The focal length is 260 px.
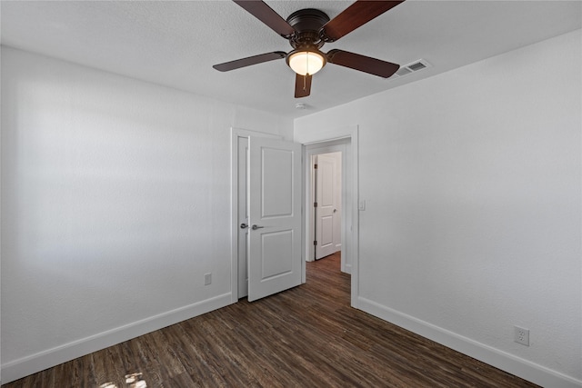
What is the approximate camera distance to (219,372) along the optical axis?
198cm

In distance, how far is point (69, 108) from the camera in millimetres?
2127

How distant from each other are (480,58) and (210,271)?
129 inches

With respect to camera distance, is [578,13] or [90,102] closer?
[578,13]

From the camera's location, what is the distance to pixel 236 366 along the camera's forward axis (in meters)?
2.04

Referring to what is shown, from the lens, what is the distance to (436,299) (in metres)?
2.35

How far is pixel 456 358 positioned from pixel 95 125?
12.0ft

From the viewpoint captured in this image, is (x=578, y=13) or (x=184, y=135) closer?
(x=578, y=13)

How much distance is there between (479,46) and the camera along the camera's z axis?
1.87 m

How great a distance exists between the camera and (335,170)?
528cm

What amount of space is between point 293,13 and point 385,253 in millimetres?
2327

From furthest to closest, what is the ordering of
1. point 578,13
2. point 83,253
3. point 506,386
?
point 83,253 > point 506,386 > point 578,13

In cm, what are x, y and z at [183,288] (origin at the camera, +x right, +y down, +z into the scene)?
(-116, 102, 275)

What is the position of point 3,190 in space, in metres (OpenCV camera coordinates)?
(-2.10, -0.03, 1.87)

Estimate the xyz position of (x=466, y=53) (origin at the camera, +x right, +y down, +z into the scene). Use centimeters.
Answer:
(134, -108, 195)

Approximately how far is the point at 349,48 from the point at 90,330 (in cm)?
314

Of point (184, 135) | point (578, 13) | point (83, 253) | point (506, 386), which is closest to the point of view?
point (578, 13)

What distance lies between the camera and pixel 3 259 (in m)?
1.87

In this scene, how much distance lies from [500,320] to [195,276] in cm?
283

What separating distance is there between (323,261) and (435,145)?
123 inches

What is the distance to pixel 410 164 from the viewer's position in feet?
8.32

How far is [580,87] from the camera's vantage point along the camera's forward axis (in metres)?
1.67

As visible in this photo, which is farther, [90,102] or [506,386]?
[90,102]
